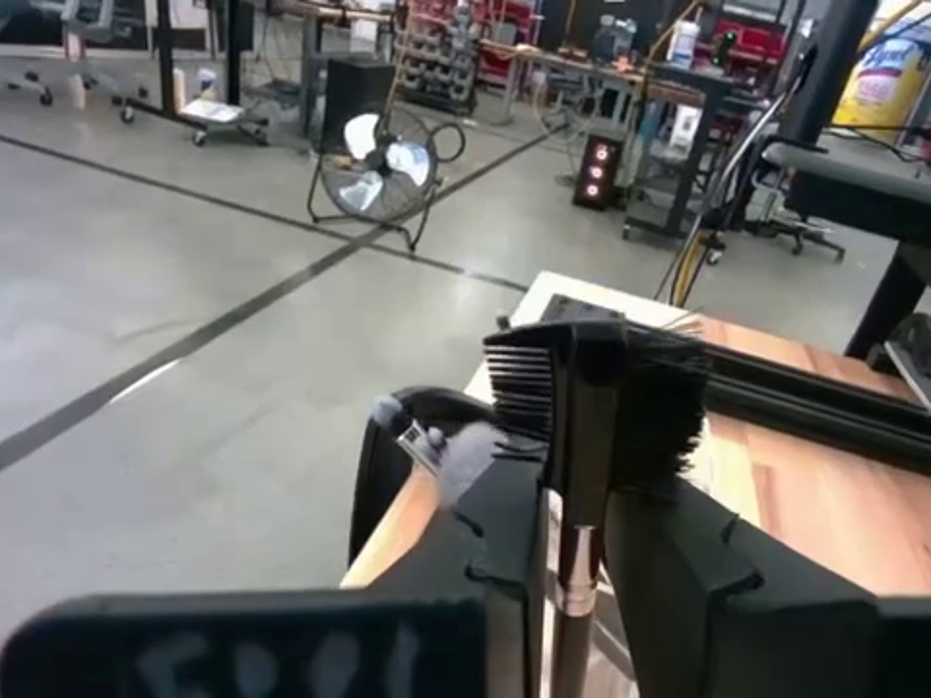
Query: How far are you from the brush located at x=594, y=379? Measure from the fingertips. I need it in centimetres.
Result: It measures 3.0 cm.
